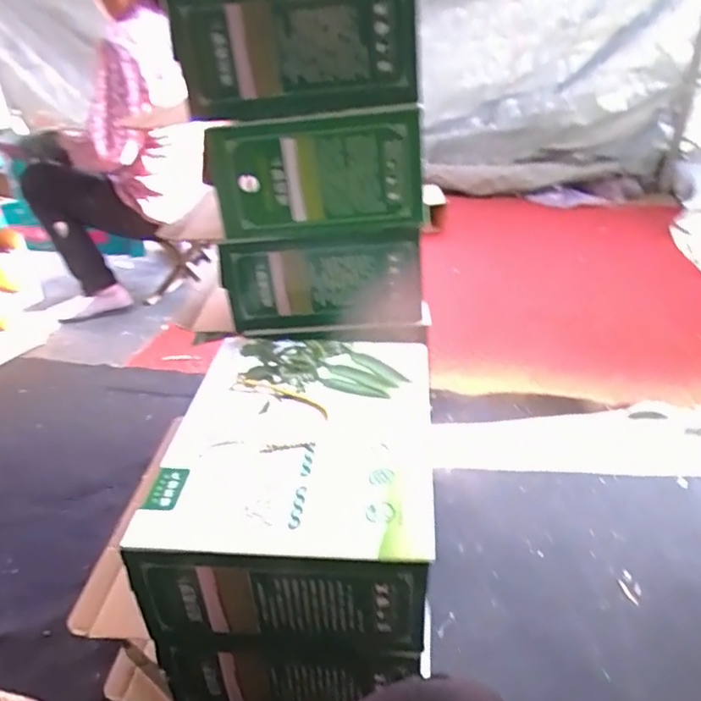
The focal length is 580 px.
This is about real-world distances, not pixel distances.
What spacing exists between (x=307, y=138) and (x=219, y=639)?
57.8 centimetres

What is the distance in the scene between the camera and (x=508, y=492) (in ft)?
3.71

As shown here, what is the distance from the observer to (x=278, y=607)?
20.90 inches

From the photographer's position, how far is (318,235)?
2.546 feet

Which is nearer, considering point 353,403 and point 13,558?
point 353,403

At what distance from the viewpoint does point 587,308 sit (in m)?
2.22

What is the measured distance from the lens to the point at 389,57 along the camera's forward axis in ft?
2.28

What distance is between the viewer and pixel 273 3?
72.1 cm

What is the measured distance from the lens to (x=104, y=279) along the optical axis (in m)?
1.97

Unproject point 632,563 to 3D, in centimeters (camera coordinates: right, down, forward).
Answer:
(47.5, 35.9, 97.8)

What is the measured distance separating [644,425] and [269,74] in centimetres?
104.7

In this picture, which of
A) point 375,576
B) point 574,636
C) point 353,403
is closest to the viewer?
point 375,576

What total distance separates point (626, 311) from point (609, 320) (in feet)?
0.22

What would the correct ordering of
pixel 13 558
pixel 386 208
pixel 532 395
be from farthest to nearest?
1. pixel 532 395
2. pixel 13 558
3. pixel 386 208

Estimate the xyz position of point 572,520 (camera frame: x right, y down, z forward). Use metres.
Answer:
(0.404, 0.309, 1.056)

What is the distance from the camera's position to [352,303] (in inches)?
32.45

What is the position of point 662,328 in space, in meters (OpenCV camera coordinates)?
(1.036, -0.072, 1.929)

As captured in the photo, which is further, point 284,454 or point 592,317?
point 592,317

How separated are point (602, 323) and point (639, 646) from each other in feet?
4.72

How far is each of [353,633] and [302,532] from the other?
0.378 ft

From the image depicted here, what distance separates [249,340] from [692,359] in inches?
59.55

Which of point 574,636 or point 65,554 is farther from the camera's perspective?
point 65,554

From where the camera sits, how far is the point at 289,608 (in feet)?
1.74
